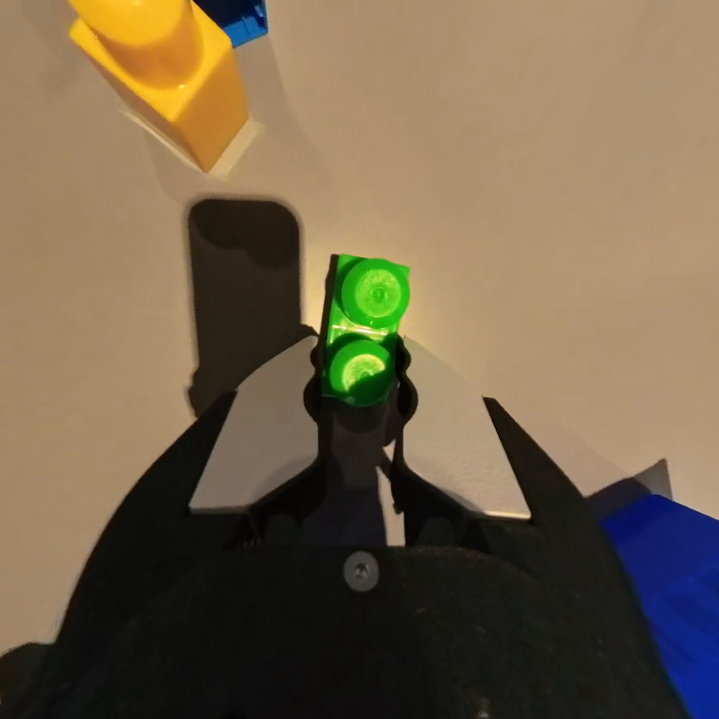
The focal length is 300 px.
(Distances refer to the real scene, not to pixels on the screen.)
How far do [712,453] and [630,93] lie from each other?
0.809 ft

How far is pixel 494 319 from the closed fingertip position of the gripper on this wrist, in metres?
0.08

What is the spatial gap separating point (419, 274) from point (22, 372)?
183 millimetres

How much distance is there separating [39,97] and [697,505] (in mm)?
444

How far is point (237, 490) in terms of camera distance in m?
0.06

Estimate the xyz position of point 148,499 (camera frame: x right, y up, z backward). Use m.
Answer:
(-0.044, -0.029, -0.062)

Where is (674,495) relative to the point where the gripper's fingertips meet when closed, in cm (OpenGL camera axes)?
(23.1, -11.0, -7.7)

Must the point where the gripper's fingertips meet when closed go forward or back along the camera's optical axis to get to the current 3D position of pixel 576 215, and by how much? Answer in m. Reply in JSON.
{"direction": "forward", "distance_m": 0.024}

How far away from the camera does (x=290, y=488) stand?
6.7cm

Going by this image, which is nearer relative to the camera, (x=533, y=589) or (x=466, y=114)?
(x=533, y=589)

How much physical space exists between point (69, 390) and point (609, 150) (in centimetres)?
29.4

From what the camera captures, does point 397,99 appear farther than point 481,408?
Yes

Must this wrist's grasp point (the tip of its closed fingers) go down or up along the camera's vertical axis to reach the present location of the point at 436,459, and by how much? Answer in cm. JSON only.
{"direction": "down", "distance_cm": 3.4}

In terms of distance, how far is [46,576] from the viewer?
144mm

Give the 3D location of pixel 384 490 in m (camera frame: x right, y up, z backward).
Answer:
(0.014, -0.075, -0.173)

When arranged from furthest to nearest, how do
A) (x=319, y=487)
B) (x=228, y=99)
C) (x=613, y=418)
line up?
(x=613, y=418), (x=228, y=99), (x=319, y=487)

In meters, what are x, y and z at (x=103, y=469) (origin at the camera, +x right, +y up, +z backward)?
(-0.120, -0.052, -0.141)

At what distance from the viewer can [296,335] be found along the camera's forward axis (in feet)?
0.49

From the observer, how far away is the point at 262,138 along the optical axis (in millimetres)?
131

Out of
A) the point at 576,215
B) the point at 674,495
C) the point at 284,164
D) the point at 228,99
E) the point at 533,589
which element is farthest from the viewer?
the point at 674,495

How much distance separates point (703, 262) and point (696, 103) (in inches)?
3.49

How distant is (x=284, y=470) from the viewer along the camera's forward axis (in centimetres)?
6.8

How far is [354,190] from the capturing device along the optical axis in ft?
0.47

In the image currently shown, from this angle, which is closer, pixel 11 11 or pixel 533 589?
pixel 533 589

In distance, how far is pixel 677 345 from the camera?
196 millimetres

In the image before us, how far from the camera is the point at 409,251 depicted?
6.00 inches
